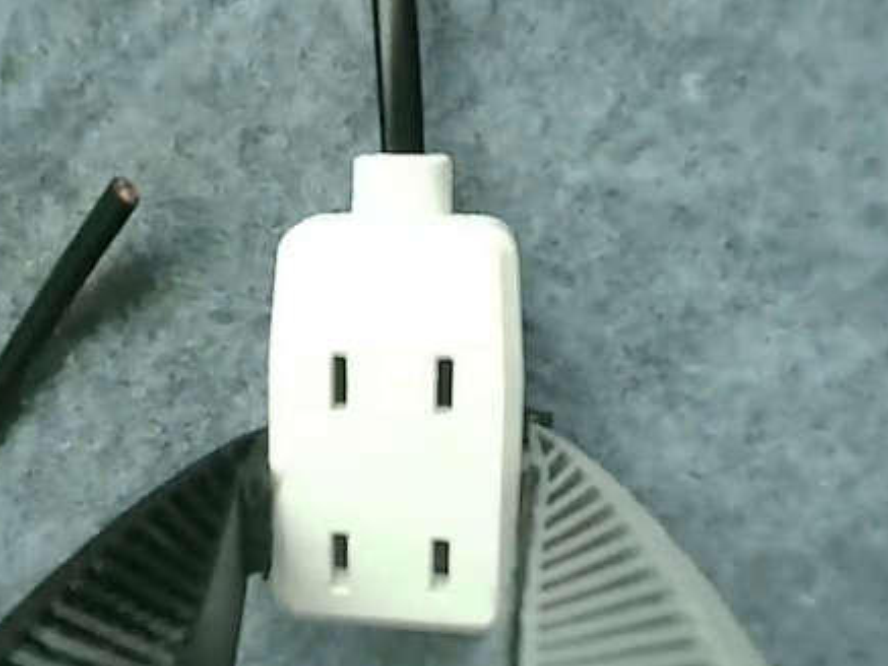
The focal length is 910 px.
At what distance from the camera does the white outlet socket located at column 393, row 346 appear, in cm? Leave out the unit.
10.3

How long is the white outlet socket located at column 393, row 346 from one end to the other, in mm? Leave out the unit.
54

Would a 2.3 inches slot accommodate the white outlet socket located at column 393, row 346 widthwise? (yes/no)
Yes.

